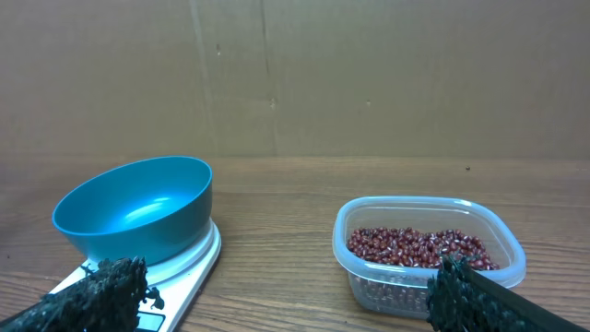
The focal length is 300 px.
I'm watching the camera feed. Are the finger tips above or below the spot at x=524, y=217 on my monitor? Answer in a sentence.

In the photo, the finger tips are below the spot at x=524, y=217.

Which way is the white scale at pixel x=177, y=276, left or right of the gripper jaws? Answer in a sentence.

With the gripper as reference, the white scale at pixel x=177, y=276 sits to the left.

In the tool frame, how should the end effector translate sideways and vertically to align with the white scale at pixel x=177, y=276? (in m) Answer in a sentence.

To line the gripper up with the white scale at pixel x=177, y=276 in its own frame, it should move 0.123 meters to the left and 0.168 meters down.

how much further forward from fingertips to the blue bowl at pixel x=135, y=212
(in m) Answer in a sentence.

The approach-axis offset between the TCP and the blue bowl at pixel x=135, y=212 is 0.262 meters.

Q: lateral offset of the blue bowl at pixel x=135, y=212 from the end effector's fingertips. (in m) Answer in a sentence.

The sideways correction needed to align the end effector with the blue bowl at pixel x=135, y=212 is 0.211 meters to the left.

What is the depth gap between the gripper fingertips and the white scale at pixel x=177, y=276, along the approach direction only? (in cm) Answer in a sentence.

Along the tool axis, the white scale at pixel x=177, y=276 sits beyond the tool tip by 16.6 centimeters.

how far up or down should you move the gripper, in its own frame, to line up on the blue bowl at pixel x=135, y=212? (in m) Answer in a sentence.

The up/down offset of the blue bowl at pixel x=135, y=212 from the tool axis, in the tool frame, is 0.152 meters down.

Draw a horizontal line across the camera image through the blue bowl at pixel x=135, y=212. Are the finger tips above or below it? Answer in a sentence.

In the camera image, the finger tips are below the blue bowl at pixel x=135, y=212.

